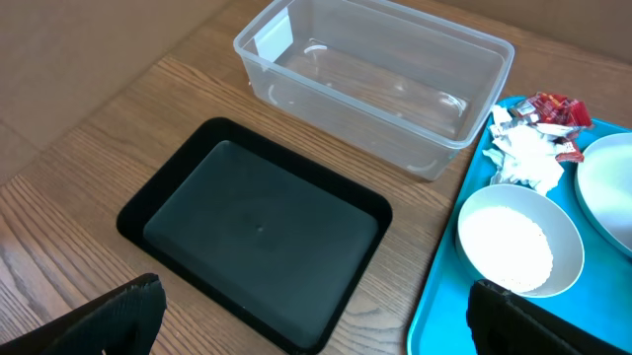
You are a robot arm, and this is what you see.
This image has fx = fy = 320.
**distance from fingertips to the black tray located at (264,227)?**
The gap between the jaw tips and the black tray located at (264,227) is about 303 mm.

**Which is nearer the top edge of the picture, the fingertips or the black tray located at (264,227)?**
The black tray located at (264,227) is nearer the top of the picture than the fingertips.

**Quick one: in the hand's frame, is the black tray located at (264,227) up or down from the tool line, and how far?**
The up/down offset of the black tray located at (264,227) from the tool axis, in the end effector's frame, is 153 mm down.

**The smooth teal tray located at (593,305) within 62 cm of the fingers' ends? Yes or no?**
Yes.

